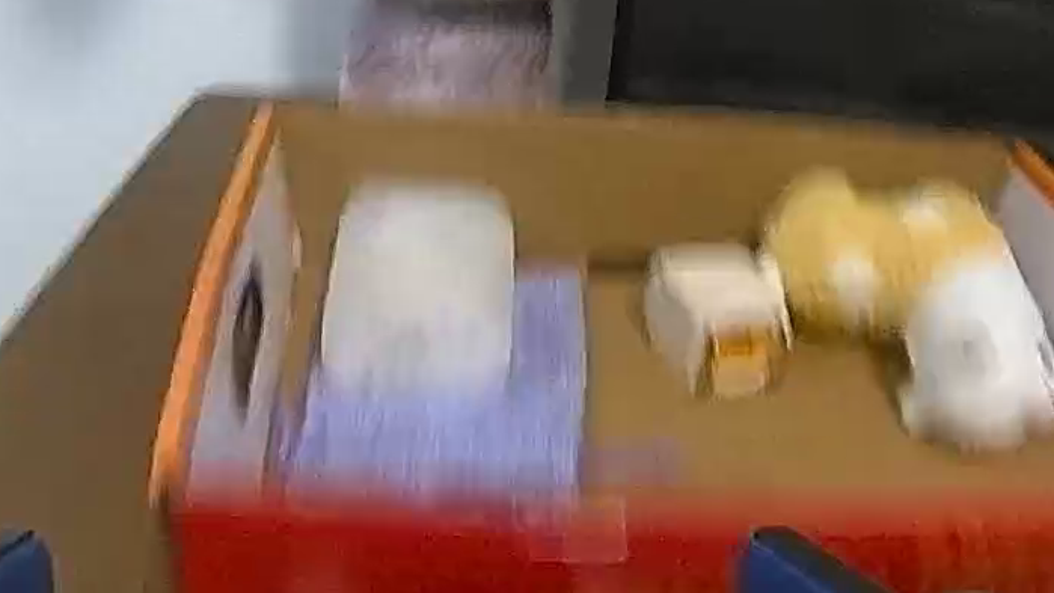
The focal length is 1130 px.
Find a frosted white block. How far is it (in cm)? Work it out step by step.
Pixel: (419, 281)
Endpoints: (328, 285), (513, 292)
Size in the image = √((513 - 328)² + (292 - 285)²) = 185 px
True size ≈ 6.4 cm
Distance = focal length · true size / size in the image = 1130 · 6.4 / 185 = 39.1 cm
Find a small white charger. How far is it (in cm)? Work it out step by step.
Pixel: (713, 310)
Endpoints: (646, 322), (787, 322)
Size in the image = 787 - 646 = 141 px
True size ≈ 5.2 cm
Distance = focal length · true size / size in the image = 1130 · 5.2 / 141 = 41.7 cm
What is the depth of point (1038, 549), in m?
0.245
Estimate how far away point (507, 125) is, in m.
0.434
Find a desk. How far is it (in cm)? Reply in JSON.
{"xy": [52, 399], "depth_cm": 38.1}
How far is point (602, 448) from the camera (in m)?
0.364
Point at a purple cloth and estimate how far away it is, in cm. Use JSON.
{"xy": [456, 423], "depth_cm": 36.1}
